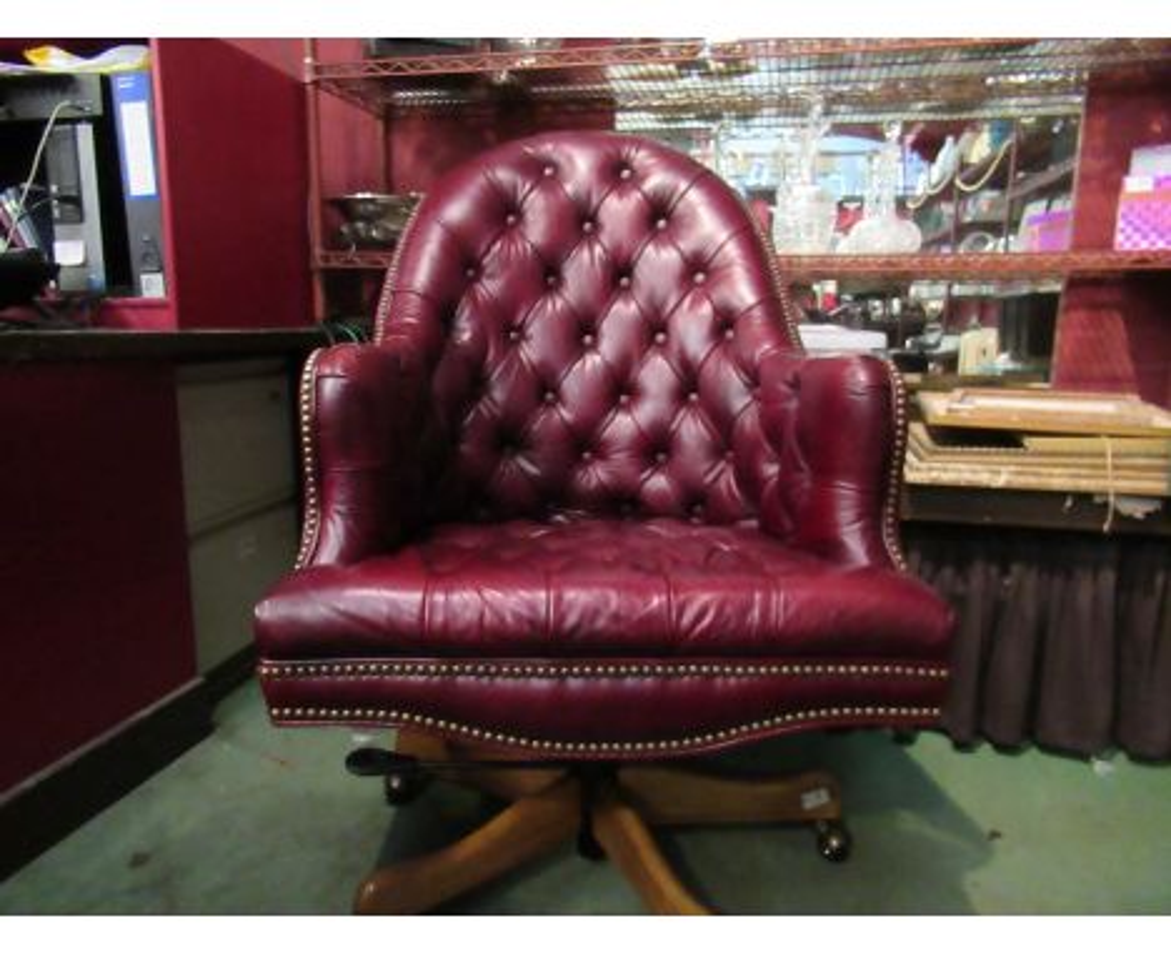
[request] Which is further off, the glassware on shelf at (804, 191) or the chair seat cushion at (604, 599)? Use a full sentence.
[reply] In terms of distance to the camera, between the glassware on shelf at (804, 191) and the chair seat cushion at (604, 599) the larger belongs to the glassware on shelf.
[request] the glassware on shelf at (804, 191) how wide
Use a full sentence.
[reply] A grasp on the glassware on shelf at (804, 191) requires a jaw opening of about 10 centimetres.
[request] What's the real length of the studded trim at (594, 671), longest dimension? Use a full sentence.
[reply] The actual length of the studded trim at (594, 671) is close to 64 centimetres.
[request] How much is the distance from the chair seat cushion at (604, 599) to the metal bowl at (376, 206)? Use a full sentence.
[reply] In the real scene, the chair seat cushion at (604, 599) and the metal bowl at (376, 206) are separated by 104 centimetres, point to point.
[request] quick check: the studded trim at (594, 671) or the metal bowl at (376, 206) closer to cam? Use a full sentence.
[reply] The nearer to the camera, of the studded trim at (594, 671) and the metal bowl at (376, 206), is the studded trim.
